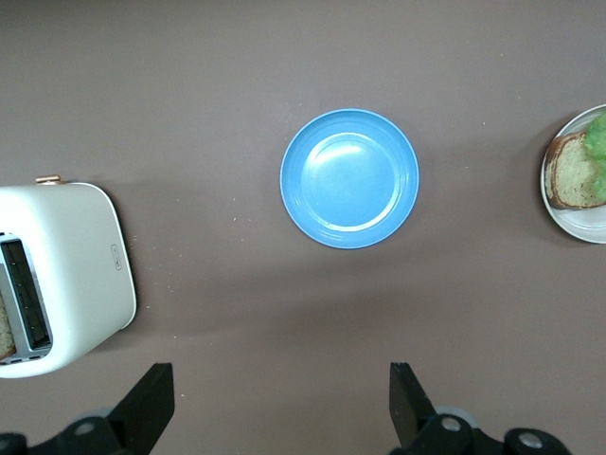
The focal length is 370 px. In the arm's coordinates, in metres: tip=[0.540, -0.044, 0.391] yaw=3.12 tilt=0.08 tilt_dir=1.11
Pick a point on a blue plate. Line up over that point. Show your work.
Blue plate: pixel (350, 168)
Spot straight below the gripper: (307, 233)
Gap right in the image ≈ 0.065 m
Gap up in the image ≈ 0.092 m
Image right, in the arm's axes = (cos(yaw), sin(yaw)) = (cos(3.12), sin(3.12)) = (-1.000, 0.022)
Image up, in the arm's axes = (-sin(yaw), cos(yaw)) = (-0.022, -1.000)
Move = gap right × image right + gap up × image up = 0.065 × (-1.000, 0.022) + 0.092 × (-0.022, -1.000) = (-0.067, -0.091) m
Goal = tip + move = (0.540, -0.044) + (-0.067, -0.091) = (0.473, -0.135) m
Length of the move = √((-0.067)² + (-0.091)²) = 0.113 m
Lined up before moving (within 0.02 m)? 0.113 ≥ 0.02, so no
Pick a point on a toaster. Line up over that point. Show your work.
Toaster: pixel (66, 277)
Spot straight below the gripper: (307, 233)
Gap right in the image ≈ -0.276 m
Gap up in the image ≈ -0.025 m
Image right, in the arm's axes = (cos(yaw), sin(yaw)) = (cos(3.12), sin(3.12)) = (-1.000, 0.022)
Image up, in the arm's axes = (-sin(yaw), cos(yaw)) = (-0.022, -1.000)
Move = gap right × image right + gap up × image up = -0.276 × (-1.000, 0.022) + (-0.025) × (-0.022, -1.000) = (0.277, 0.019) m
Goal = tip + move = (0.540, -0.044) + (0.277, 0.019) = (0.817, -0.025) m
Length of the move = √(0.277² + 0.019²) = 0.278 m
Lined up before moving (within 0.02 m)? 0.278 ≥ 0.02, so no
